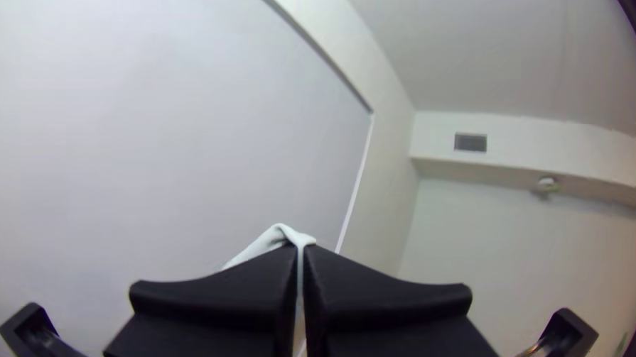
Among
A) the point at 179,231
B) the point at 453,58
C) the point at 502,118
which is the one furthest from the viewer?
the point at 502,118

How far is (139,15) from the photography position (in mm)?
347

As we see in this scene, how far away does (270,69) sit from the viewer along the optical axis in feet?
2.129

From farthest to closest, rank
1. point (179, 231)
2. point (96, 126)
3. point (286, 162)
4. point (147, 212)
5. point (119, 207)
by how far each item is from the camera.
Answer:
point (286, 162)
point (179, 231)
point (147, 212)
point (119, 207)
point (96, 126)

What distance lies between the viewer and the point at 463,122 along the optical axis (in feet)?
4.734

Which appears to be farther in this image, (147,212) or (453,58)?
(453,58)

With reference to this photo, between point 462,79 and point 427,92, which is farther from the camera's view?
point 427,92

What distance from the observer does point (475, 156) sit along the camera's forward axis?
1365mm

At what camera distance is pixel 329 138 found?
88.8 centimetres

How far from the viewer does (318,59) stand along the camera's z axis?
31.25 inches

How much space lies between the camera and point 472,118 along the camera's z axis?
1.413m

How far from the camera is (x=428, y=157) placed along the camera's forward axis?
4.991 feet

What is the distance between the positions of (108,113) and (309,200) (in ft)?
2.197

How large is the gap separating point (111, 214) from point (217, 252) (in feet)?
0.978

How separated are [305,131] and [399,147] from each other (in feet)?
2.580

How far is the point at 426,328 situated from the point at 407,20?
1161mm

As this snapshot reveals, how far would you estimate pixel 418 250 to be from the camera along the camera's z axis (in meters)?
1.719

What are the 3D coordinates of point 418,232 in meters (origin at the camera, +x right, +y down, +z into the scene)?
(0.783, 0.412, 1.763)

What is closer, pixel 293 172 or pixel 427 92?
pixel 293 172

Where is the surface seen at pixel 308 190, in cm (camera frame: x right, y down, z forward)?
(-3.4, 4.1, 83.4)

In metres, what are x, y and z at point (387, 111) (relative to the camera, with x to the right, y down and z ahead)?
(0.366, -0.348, 1.214)

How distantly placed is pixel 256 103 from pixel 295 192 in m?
0.310

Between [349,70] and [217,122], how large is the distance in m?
0.602
